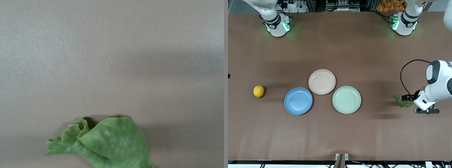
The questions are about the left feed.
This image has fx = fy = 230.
Seen from the camera, the green lettuce at pixel (111, 152) lies at a depth of 9.7 in.
The picture puts pixel (76, 36) at a depth of 10.4 in.
Pixel (153, 27) lies at a distance from the green lettuce at pixel (111, 152) of about 5.7 in.
In camera coordinates, pixel (10, 32) has a depth of 10.5 in.
